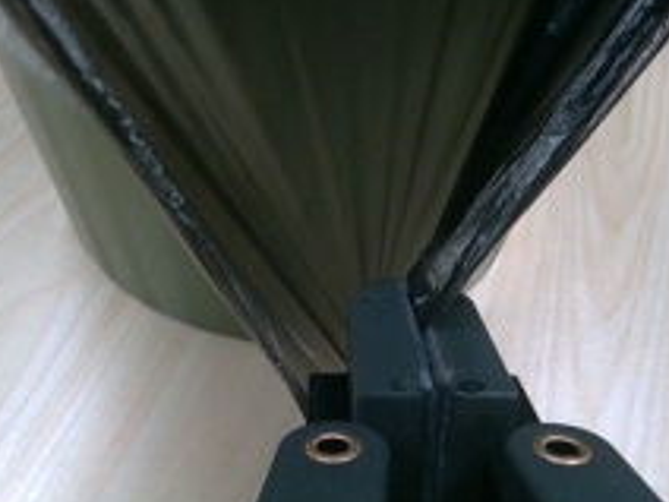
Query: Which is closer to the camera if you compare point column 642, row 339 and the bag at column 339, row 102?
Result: The bag at column 339, row 102.
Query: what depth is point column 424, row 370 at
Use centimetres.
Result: 8.6 cm.
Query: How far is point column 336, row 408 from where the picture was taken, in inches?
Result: 3.6 in.
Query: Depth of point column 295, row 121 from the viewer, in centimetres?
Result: 11.0 cm.
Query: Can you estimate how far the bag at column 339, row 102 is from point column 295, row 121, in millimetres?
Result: 8 mm.
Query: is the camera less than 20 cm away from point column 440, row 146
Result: Yes.
